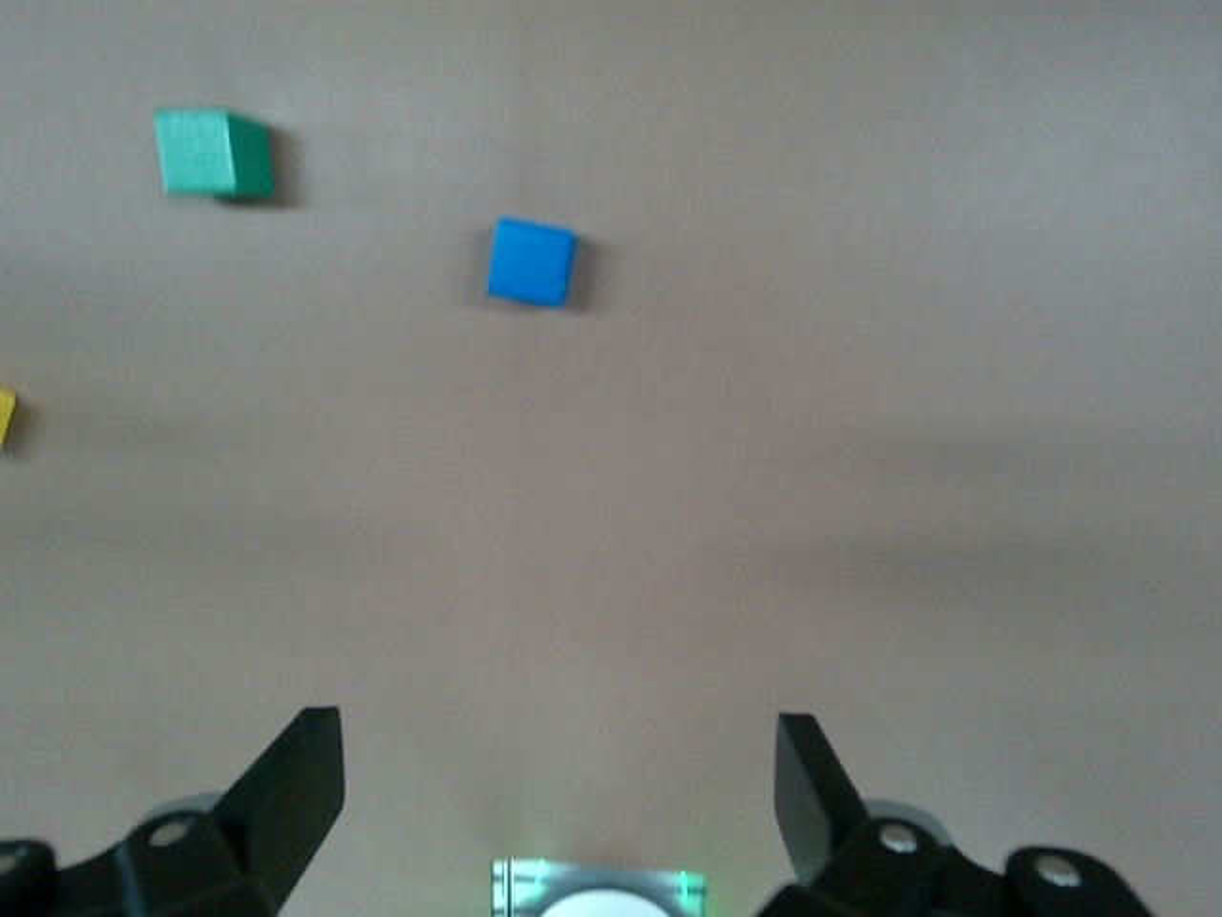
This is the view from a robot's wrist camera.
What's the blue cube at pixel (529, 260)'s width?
5 centimeters.
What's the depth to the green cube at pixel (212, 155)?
46 centimeters.
